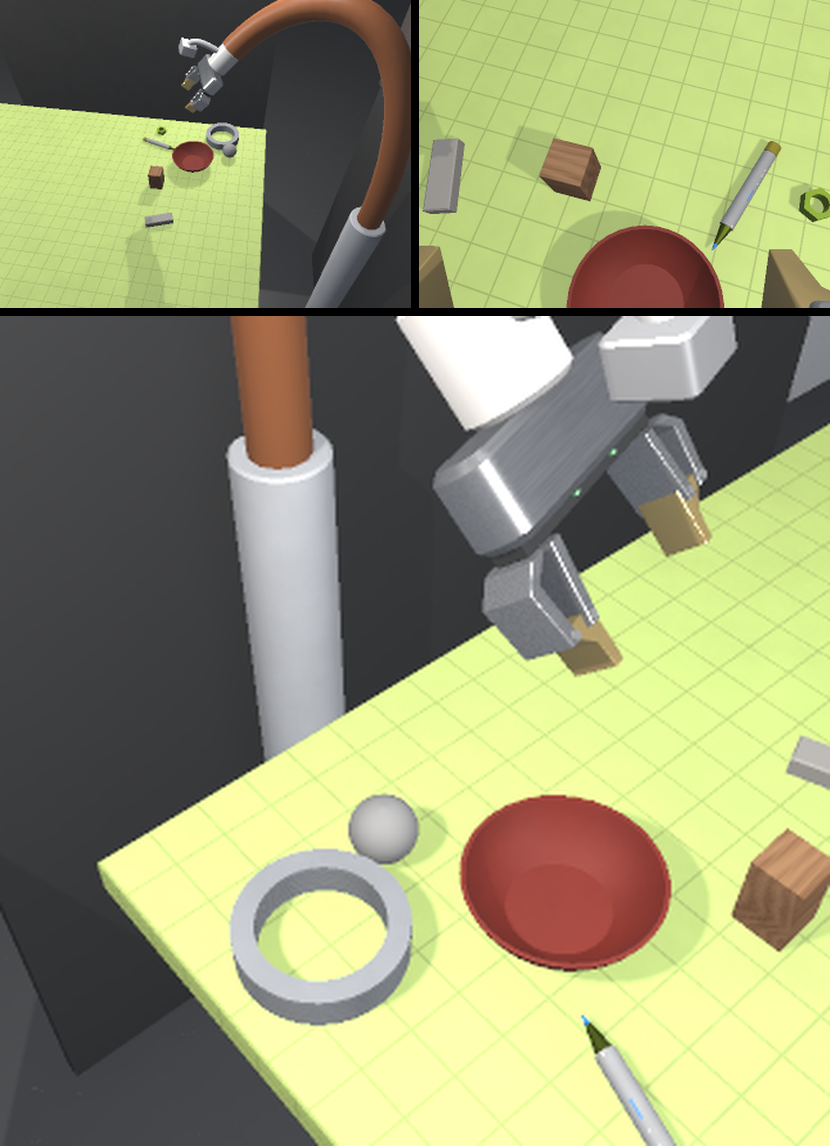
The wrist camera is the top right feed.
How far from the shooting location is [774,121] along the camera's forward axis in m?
0.38

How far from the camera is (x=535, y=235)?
358 mm

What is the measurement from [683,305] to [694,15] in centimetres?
30.1

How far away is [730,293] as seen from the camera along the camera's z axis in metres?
0.33

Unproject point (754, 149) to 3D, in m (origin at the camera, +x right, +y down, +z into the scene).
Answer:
(0.126, -0.004, 0.370)

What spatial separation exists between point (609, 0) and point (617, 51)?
0.228ft

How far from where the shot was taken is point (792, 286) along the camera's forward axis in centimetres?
8.8

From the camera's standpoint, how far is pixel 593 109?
39.7 centimetres

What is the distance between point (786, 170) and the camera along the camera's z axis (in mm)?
360

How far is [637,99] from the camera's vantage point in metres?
0.40

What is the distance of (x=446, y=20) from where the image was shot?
0.45m

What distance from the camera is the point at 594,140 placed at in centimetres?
38.5

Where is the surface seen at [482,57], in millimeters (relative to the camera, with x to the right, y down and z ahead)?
(-155, -105, 427)

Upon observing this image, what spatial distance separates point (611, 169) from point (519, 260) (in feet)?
0.38

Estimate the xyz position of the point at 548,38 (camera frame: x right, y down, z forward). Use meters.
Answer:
(-0.084, -0.129, 0.430)
